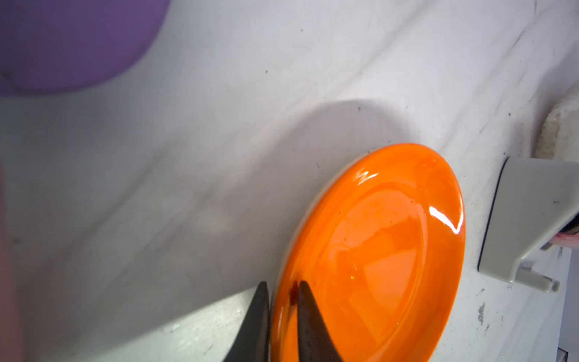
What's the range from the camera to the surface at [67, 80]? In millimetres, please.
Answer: About 62 mm from the camera.
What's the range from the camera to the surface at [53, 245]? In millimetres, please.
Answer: About 66 mm from the camera.
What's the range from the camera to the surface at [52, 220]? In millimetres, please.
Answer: About 65 mm from the camera.
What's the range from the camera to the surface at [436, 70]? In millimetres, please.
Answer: About 139 mm from the camera.
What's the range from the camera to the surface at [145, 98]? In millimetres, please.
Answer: About 72 mm from the camera.
